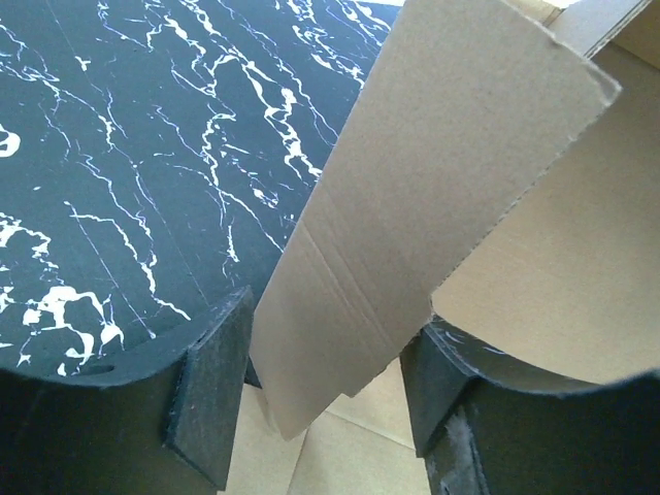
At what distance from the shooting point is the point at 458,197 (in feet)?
0.32

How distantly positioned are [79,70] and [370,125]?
0.894 feet

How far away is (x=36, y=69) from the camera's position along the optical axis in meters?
0.27

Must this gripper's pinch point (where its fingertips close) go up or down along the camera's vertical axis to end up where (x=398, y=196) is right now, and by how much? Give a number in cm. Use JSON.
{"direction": "up", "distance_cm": 3.5}

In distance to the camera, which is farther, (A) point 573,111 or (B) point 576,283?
(B) point 576,283

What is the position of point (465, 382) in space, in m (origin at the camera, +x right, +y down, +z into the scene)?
(0.025, 0.025, 0.076)

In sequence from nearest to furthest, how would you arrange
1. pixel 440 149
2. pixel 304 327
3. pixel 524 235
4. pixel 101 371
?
pixel 101 371 → pixel 440 149 → pixel 304 327 → pixel 524 235

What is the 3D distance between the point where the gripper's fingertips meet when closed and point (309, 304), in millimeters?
7

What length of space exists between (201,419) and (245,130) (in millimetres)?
264

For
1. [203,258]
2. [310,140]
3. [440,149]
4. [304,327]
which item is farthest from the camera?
[310,140]

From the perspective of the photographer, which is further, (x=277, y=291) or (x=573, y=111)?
(x=277, y=291)

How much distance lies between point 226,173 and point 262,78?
0.434 feet

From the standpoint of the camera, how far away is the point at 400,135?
10.8 cm

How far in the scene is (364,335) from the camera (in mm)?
131

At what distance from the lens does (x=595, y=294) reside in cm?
19.9

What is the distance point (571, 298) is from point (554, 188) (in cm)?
5.9

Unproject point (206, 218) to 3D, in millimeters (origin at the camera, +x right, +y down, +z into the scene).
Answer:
(-78, -21, 252)

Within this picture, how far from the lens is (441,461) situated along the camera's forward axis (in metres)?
0.09

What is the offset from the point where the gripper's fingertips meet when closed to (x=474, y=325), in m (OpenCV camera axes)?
(0.076, 0.019, 0.059)

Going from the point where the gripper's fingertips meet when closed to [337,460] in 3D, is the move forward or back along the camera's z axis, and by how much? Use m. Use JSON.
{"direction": "forward", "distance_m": 0.045}

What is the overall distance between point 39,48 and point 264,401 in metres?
0.29

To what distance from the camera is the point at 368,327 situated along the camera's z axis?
129 millimetres

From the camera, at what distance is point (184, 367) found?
3.13 inches

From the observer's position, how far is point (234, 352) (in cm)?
11.7

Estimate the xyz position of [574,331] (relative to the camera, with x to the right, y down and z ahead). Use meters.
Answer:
(0.126, 0.042, 0.207)

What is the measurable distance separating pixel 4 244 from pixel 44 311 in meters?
0.04

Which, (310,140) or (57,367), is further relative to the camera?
(310,140)
